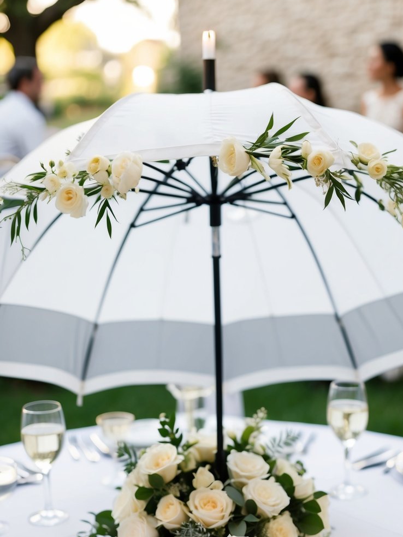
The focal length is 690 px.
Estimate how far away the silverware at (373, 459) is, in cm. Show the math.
Edges: (352, 466), (398, 453)
True size ≈ 14.4 cm
Apparent size = sqrt((398 - 352)^2 + (466 - 453)^2) = 48 px
Distance = focal length * true size / apparent size = 690 * 14.4 / 48 = 207.0 cm
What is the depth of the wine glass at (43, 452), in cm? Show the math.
Edges: (42, 400), (45, 526)
True size ≈ 32.0 cm
Apparent size = sqrt((45 - 42)^2 + (526 - 400)^2) = 126 px
Distance = focal length * true size / apparent size = 690 * 32.0 / 126 = 175.2 cm
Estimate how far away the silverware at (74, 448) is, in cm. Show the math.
Edges: (70, 435), (77, 461)
True size ≈ 8.5 cm
Apparent size = sqrt((77 - 70)^2 + (461 - 435)^2) = 27 px
Distance = focal length * true size / apparent size = 690 * 8.5 / 27 = 217.2 cm
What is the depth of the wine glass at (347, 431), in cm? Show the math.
Edges: (347, 381), (347, 499)
True size ≈ 33.1 cm
Apparent size = 499 - 381 = 118 px
Distance = focal length * true size / apparent size = 690 * 33.1 / 118 = 193.6 cm
